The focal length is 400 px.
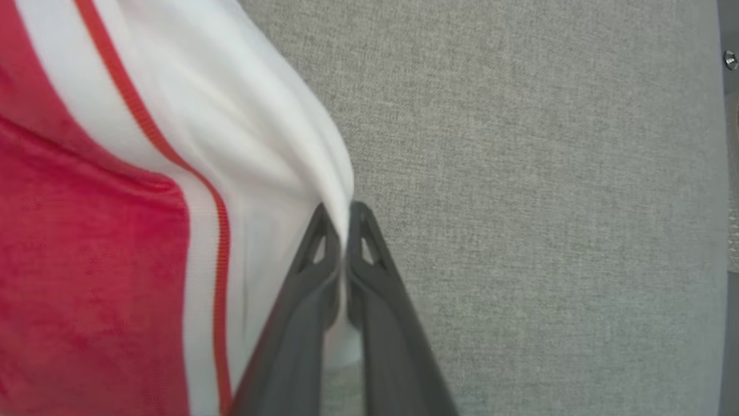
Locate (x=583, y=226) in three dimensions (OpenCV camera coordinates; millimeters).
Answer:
(86, 7, 168)

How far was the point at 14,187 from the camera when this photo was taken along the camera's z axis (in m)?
0.096

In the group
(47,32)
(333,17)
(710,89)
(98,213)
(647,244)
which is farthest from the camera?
(710,89)

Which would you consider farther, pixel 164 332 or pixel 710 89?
pixel 710 89

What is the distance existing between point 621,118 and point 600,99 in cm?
1.4

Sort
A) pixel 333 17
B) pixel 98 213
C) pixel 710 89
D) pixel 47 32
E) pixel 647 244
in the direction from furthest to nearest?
pixel 710 89, pixel 647 244, pixel 333 17, pixel 98 213, pixel 47 32

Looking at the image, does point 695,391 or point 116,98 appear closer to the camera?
point 116,98

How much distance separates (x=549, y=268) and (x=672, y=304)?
0.232 feet

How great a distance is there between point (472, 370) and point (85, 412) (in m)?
0.125

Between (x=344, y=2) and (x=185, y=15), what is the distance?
5.9 centimetres

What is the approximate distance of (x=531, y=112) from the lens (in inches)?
6.29

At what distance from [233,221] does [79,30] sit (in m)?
0.063

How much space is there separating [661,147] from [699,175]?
3.0cm

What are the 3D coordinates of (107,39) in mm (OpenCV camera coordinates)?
(-65, -42, 88)

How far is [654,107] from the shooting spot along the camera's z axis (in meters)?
0.189

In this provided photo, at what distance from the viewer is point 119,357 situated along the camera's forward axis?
10.8 cm

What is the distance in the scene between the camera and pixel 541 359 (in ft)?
0.526

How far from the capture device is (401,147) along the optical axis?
13.8 centimetres

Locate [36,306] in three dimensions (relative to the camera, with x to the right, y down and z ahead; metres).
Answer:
(-0.091, 0.028, 0.099)

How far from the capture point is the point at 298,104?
0.104 meters

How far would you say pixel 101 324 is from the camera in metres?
0.106

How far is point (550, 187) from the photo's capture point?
0.533ft

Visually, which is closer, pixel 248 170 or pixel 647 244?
pixel 248 170
